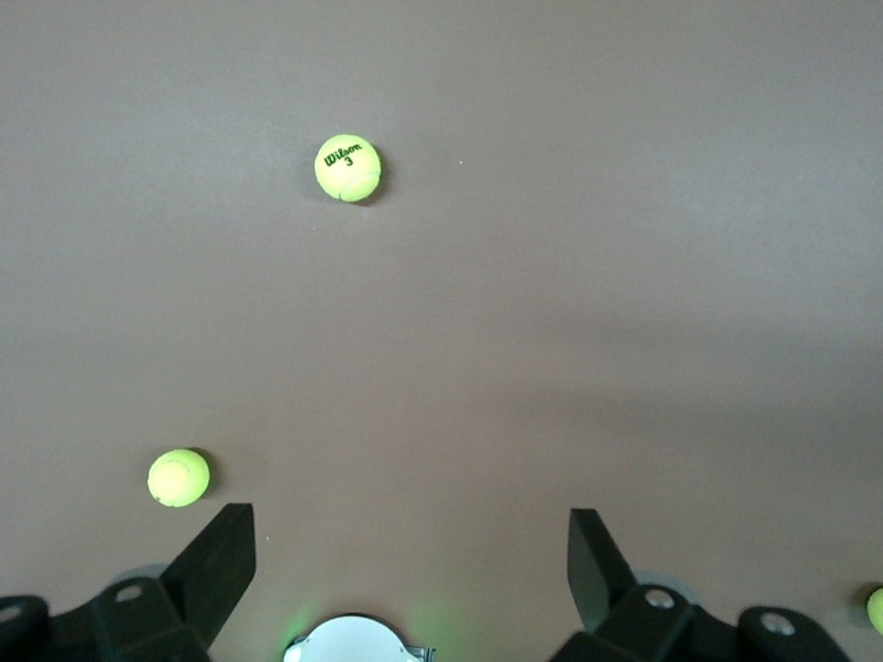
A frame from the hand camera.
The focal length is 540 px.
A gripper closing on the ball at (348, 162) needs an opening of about 6.6 cm.
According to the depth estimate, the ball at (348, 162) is 54.5 cm from the camera.
